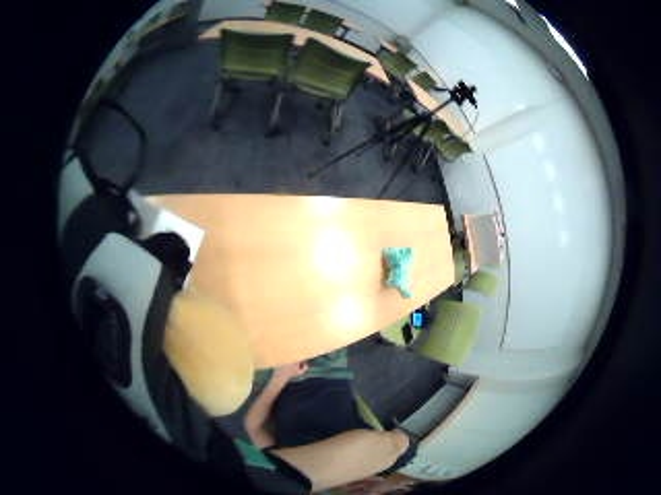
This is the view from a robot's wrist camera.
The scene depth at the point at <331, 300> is 417 mm.
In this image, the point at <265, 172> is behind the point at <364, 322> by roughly 686 mm.
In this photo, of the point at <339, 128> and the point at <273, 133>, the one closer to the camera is the point at <273, 133>.
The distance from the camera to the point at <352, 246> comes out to 472 mm.
